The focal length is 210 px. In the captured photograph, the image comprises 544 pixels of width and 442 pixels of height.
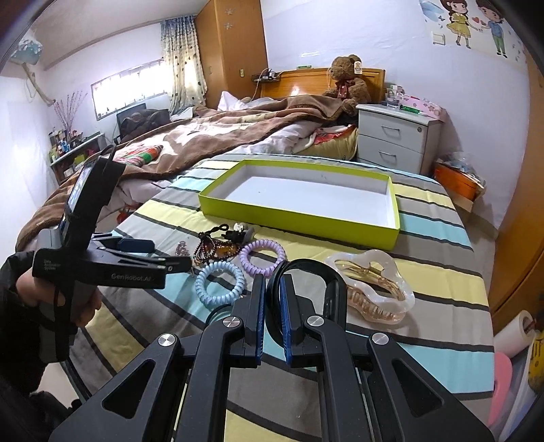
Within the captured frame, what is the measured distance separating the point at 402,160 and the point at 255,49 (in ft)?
6.719

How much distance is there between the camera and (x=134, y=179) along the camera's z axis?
583 mm

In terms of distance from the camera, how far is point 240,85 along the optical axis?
6.154ft

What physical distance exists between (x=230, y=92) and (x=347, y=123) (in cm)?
146.3

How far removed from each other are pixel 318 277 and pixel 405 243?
0.424 ft

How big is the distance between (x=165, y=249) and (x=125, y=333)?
0.132m

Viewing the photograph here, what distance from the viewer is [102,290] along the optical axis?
0.671ft

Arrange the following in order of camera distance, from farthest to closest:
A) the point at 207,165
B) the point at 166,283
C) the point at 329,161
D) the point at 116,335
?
the point at 207,165 > the point at 329,161 > the point at 166,283 > the point at 116,335

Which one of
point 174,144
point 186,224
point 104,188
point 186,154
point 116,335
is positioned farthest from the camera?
point 174,144

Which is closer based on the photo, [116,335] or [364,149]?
[116,335]

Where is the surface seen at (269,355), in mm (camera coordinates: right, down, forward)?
(-1, 104, 149)

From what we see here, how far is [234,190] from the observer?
36.4cm

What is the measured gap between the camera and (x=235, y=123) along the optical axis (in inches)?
50.76

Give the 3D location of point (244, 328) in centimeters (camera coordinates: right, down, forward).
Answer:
(-1.0, 3.8, 7.3)

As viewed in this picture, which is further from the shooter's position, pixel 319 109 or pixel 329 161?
pixel 319 109

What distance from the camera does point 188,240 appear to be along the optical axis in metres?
0.273

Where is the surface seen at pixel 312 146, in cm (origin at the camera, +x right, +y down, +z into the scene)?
(19.8, -39.0, 92.9)

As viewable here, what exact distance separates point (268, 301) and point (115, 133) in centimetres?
293.5

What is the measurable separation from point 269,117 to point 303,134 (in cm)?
35.8

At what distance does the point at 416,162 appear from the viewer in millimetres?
787

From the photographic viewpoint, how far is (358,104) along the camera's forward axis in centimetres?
89.5

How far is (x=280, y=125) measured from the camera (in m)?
0.863

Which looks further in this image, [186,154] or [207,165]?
[186,154]
